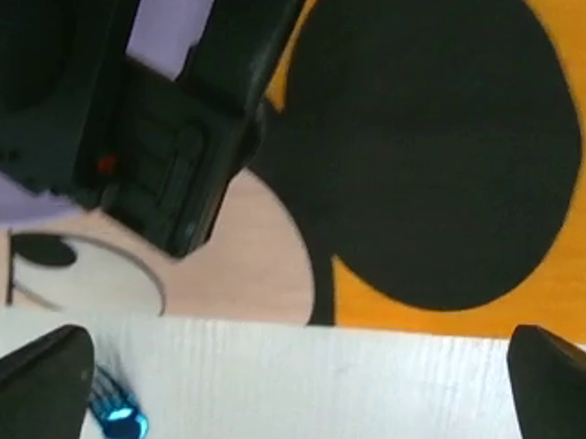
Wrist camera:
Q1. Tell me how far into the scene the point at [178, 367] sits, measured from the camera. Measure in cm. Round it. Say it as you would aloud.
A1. thirty-five centimetres

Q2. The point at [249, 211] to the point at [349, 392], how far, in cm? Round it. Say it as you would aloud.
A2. ten centimetres

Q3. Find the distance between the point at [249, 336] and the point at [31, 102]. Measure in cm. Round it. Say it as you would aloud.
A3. nineteen centimetres

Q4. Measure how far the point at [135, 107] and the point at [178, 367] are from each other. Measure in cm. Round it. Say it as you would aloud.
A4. eighteen centimetres

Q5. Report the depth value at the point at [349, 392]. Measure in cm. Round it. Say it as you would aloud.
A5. thirty-five centimetres

